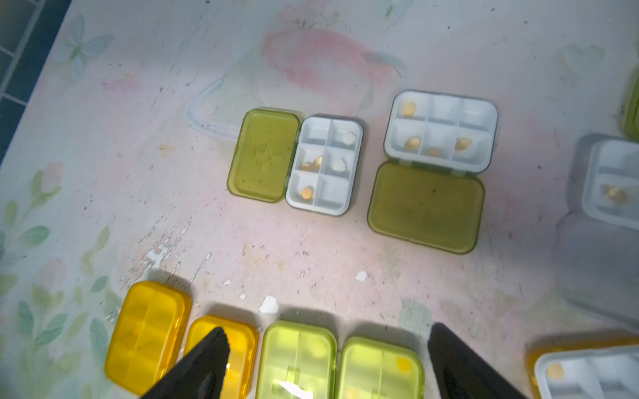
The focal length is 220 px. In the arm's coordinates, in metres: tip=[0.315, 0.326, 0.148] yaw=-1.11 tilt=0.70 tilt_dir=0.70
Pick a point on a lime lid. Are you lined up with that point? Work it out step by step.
Lime lid: at (263, 157)
Spot straight below the gripper: (348, 289)
Offset right in the picture ≈ -0.098 m
Offset up in the picture ≈ 0.138 m
Picture right, in the arm's axes = (cos(yaw), sin(yaw)) = (cos(-1.11), sin(-1.11)) = (0.445, -0.896)
Picture up, in the arm's axes = (-sin(yaw), cos(yaw)) = (0.896, 0.445)
Move = offset right × picture right + offset up × picture up = -0.098 × (0.445, -0.896) + 0.138 × (0.896, 0.445) = (0.080, 0.149) m
Goal = tip + move = (0.315, 0.326) + (0.080, 0.149) = (0.395, 0.475) m
Distance to move = √(0.080² + 0.149²) = 0.169 m
Lined up (within 0.02 m)? 0.169 ≥ 0.02, so no
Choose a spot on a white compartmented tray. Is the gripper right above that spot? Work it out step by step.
White compartmented tray: at (329, 137)
Spot straight below the gripper: (348, 289)
Offset right in the picture ≈ -0.016 m
Offset up in the picture ≈ 0.148 m
Picture right, in the arm's axes = (cos(yaw), sin(yaw)) = (cos(-1.11), sin(-1.11)) = (0.445, -0.896)
Picture up, in the arm's axes = (-sin(yaw), cos(yaw)) = (0.896, 0.445)
Move = offset right × picture right + offset up × picture up = -0.016 × (0.445, -0.896) + 0.148 × (0.896, 0.445) = (0.125, 0.080) m
Goal = tip + move = (0.315, 0.326) + (0.125, 0.080) = (0.440, 0.406) m
Distance to move = √(0.125² + 0.080²) = 0.148 m
Lined up (within 0.02 m)? 0.148 ≥ 0.02, so no
